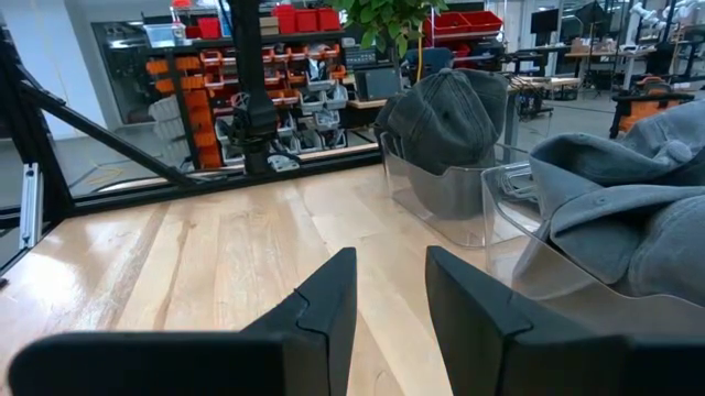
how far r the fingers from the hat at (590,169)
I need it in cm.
Around 24.2 centimeters, I'd say.
